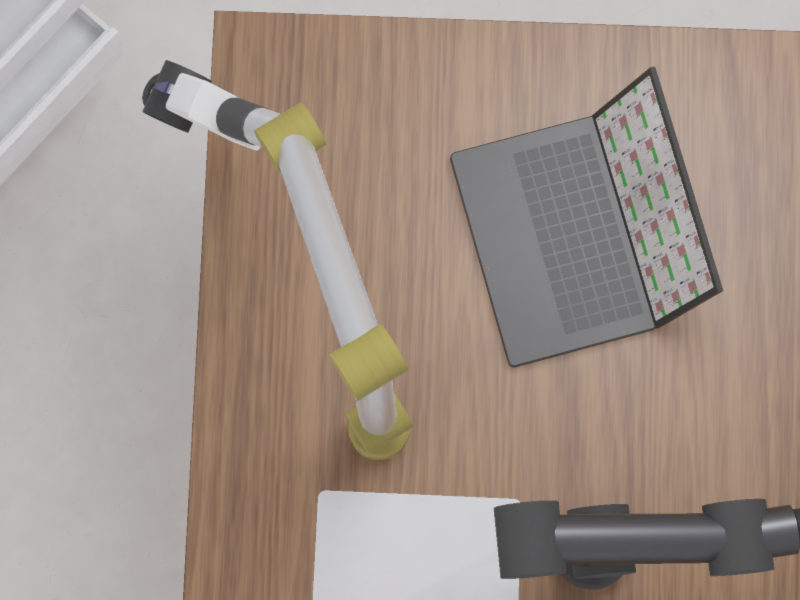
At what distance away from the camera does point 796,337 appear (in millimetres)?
3119

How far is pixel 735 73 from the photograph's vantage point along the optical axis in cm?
318.8

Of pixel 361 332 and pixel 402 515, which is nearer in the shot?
pixel 361 332

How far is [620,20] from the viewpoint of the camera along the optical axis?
13.033 feet

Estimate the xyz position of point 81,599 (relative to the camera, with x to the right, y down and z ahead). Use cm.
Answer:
(-53.0, 49.9, 378.6)

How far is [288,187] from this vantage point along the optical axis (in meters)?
2.784

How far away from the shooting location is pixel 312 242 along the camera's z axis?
8.892ft

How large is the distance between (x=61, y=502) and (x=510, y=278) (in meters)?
1.066

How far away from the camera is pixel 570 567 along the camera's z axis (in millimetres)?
3026

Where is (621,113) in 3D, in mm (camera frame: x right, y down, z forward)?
(300, -253, 3084)

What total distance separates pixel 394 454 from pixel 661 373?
1.256ft

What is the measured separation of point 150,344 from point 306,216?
118.6cm

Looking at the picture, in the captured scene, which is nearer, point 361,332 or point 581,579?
point 361,332

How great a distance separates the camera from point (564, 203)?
3.139 meters

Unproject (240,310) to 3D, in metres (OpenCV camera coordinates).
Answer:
(-0.219, 0.014, 3.124)

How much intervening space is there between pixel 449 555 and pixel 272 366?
353 millimetres

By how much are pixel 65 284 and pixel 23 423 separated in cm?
24.8

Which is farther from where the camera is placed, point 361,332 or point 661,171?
point 661,171

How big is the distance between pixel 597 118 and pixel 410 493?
1.900 feet

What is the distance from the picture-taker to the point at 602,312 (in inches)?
122.49

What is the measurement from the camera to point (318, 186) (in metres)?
2.762
